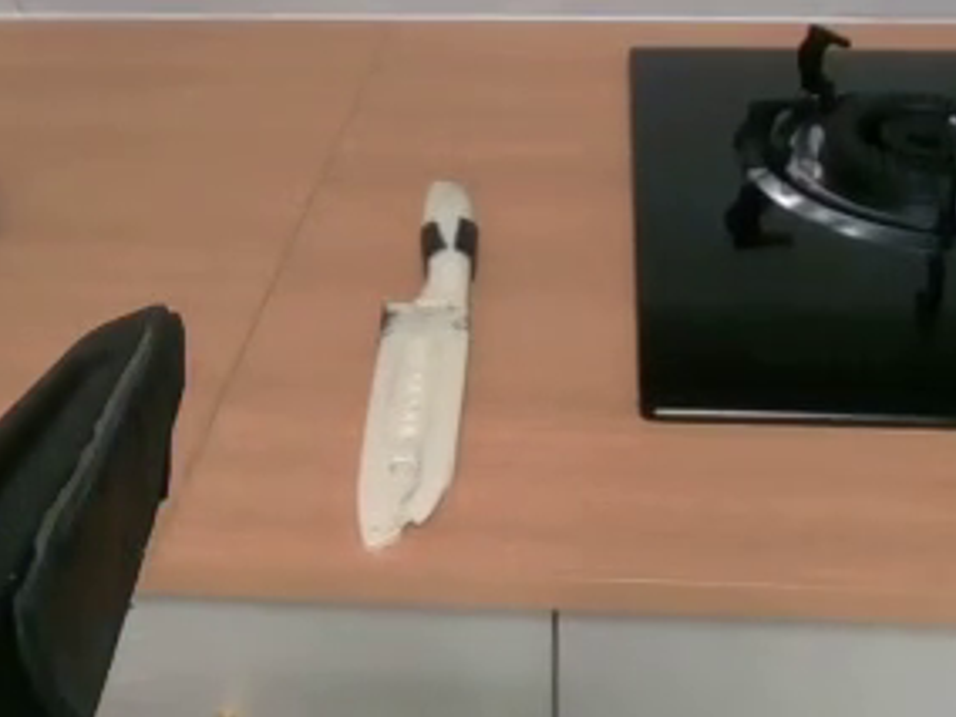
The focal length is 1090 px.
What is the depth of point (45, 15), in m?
0.890
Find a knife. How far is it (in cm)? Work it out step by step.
Location: (419, 378)
Endpoints: (377, 360), (464, 372)
Apparent size = √((464 - 377)² + (372 - 360)²) = 88 px
Physical size ≈ 3.9 cm
Distance = focal length · physical size / apparent size = 1090 · 3.9 / 88 = 48.3 cm
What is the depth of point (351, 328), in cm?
52.1
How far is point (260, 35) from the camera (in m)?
0.845
